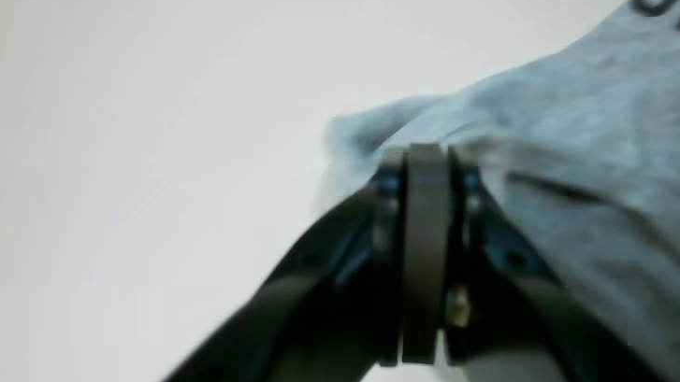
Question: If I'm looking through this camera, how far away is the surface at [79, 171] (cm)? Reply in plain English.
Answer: Along the camera's viewing axis, the surface at [79, 171] is 24.9cm out.

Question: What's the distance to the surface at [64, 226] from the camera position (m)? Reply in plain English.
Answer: Along the camera's viewing axis, the surface at [64, 226] is 0.239m out.

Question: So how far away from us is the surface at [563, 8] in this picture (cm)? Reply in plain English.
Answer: The depth of the surface at [563, 8] is 26.8cm.

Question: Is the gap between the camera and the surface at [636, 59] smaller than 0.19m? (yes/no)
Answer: no

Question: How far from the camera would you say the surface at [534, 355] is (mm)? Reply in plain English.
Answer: The surface at [534, 355] has a depth from the camera of 67mm.

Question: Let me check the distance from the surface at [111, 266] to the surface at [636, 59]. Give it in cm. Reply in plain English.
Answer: As the crow flies, the surface at [111, 266] to the surface at [636, 59] is 26.8cm.

